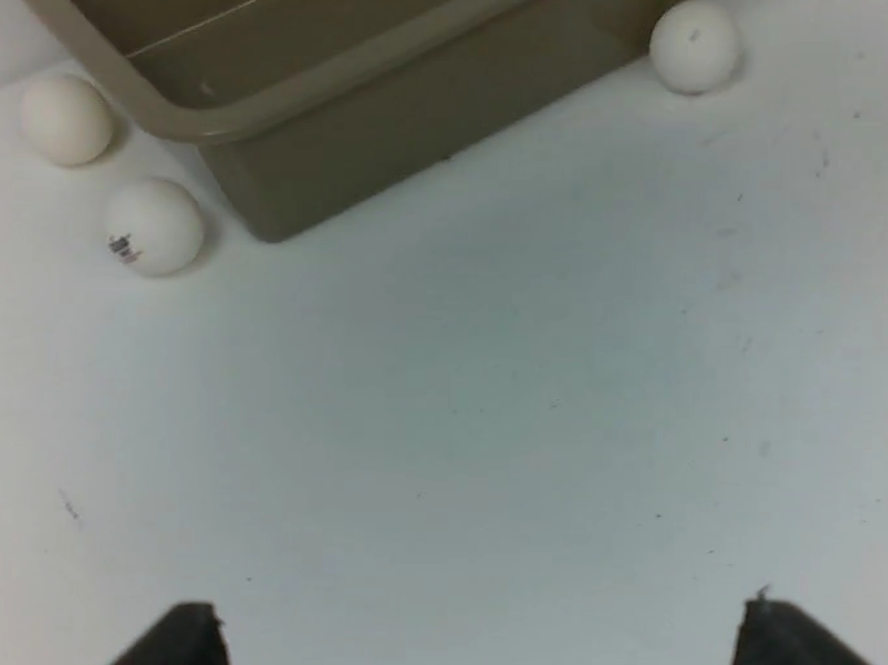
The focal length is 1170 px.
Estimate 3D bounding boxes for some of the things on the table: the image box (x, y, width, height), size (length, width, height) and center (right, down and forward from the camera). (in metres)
- white ball: [104, 179, 101, 97]; [0.037, 0.022, 0.039]; [-0.116, -0.039, 0.482] m

